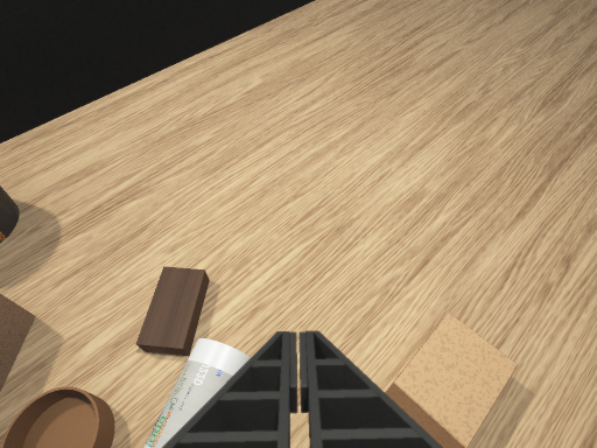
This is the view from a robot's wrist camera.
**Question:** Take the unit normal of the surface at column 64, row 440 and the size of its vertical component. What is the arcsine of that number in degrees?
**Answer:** 90 deg

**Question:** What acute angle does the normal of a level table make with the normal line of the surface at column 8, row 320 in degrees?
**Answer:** 90 deg

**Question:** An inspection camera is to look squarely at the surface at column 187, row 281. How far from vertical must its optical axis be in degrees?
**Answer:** 0 deg

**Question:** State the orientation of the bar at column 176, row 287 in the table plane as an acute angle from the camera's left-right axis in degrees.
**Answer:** 85 deg

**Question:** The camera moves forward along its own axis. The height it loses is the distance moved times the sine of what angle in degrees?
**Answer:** 54 deg

